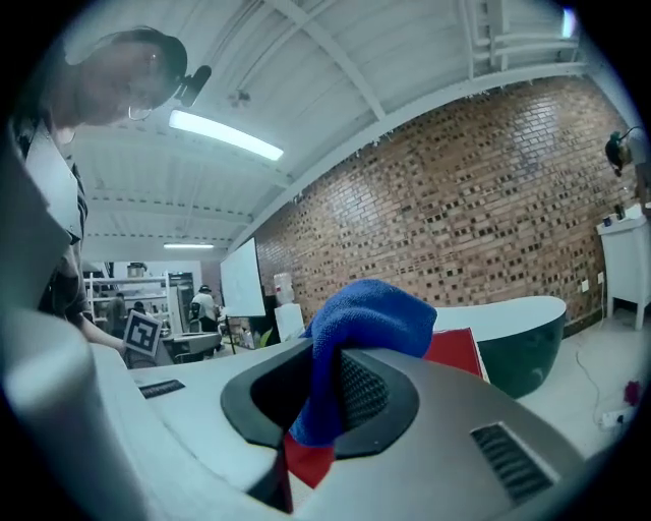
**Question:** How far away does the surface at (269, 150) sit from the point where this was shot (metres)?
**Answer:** About 1.66 metres

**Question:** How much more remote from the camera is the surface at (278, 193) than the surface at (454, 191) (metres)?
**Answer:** About 2.16 metres

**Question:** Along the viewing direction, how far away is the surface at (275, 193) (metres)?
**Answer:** About 3.39 metres

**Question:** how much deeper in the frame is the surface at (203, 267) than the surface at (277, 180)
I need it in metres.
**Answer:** About 2.29 metres

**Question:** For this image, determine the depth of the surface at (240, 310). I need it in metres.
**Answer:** About 2.21 metres

